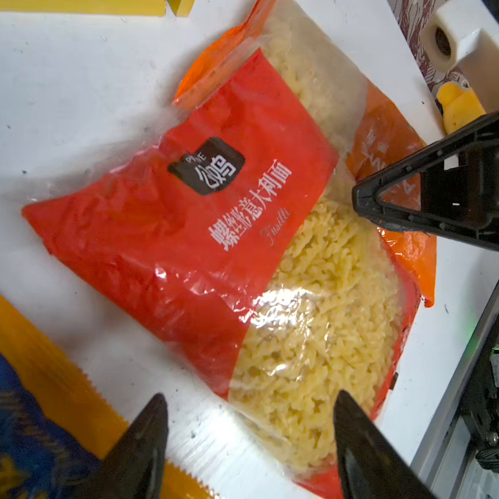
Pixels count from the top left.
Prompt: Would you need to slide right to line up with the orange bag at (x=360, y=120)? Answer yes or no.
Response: Yes.

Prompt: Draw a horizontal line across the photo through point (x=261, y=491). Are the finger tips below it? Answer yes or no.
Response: No.

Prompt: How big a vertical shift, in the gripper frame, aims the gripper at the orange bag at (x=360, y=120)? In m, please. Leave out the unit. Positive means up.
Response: +0.068

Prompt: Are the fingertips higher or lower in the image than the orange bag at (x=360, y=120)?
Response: Lower.

